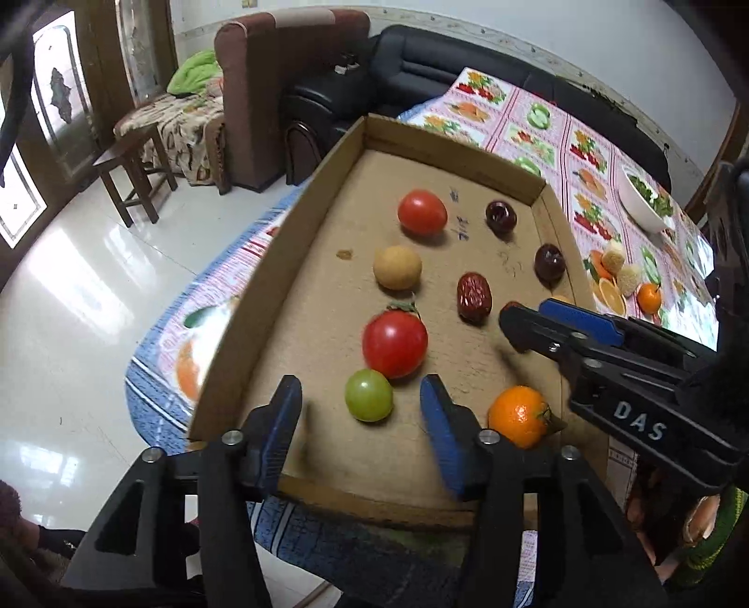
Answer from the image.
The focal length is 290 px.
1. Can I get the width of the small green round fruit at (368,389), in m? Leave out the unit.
0.021
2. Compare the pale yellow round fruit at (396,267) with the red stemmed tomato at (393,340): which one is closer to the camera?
red stemmed tomato
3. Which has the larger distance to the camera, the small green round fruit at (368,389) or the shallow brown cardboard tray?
shallow brown cardboard tray
